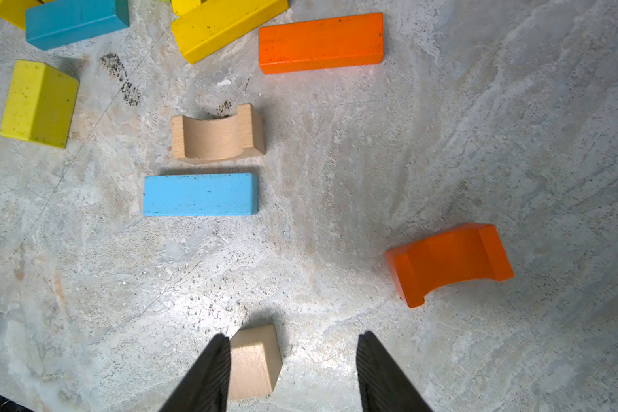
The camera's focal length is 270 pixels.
Sweeping a ruler's edge top-to-bottom across the picture, which object does it meet first, the blue bar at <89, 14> or the small yellow wooden block at <36, 119>?
The blue bar

Which way should the blue bar slide to get closer to the centre of the photo, right or left?
Right

In top-left-origin pixel coordinates, would checking whether the y of the small yellow wooden block at <36, 119> is below the y of the blue bar numerically return true?
No

Moving sideways, through which edge could the blue bar leave the frame only after the longer trip: right or left?
Right

